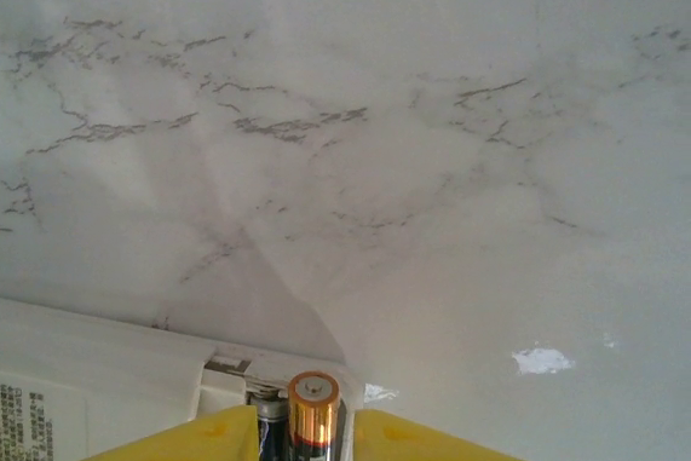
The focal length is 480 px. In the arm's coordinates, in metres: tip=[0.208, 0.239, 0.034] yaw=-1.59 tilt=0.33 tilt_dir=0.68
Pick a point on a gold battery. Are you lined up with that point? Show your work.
Gold battery: at (312, 390)
Spot straight below the gripper: (309, 425)
Error right in the picture ≈ 0.000 m
Error up in the picture ≈ 0.006 m
Picture right, in the arm's axes = (cos(yaw), sin(yaw)) = (cos(-1.59), sin(-1.59)) = (-0.019, -1.000)
Picture up, in the arm's axes = (-sin(yaw), cos(yaw)) = (1.000, -0.019)
Move = error right × picture right + error up × picture up = 0.000 × (-0.019, -1.000) + 0.006 × (1.000, -0.019) = (0.006, 0.000) m
Target = tip + move = (0.208, 0.239) + (0.006, 0.000) = (0.214, 0.239) m
Length of the move = √(0.006² + 0.000²) = 0.006 m
Lined up (within 0.02 m)? 0.006 < 0.02, so yes
